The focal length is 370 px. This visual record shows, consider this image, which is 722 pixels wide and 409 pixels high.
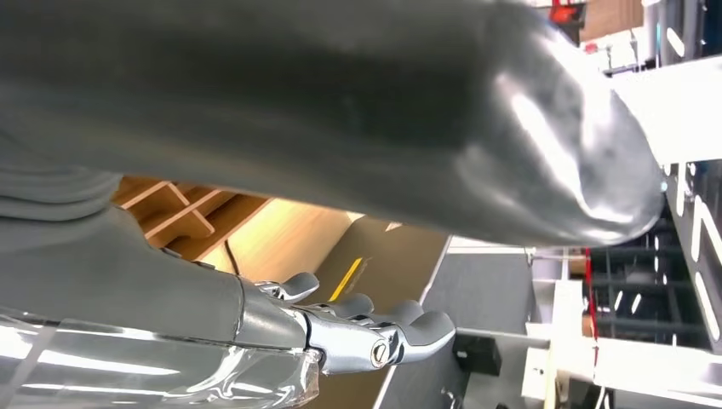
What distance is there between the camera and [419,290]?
0.314 metres

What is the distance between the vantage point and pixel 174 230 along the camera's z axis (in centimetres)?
27.4

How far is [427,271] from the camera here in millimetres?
331
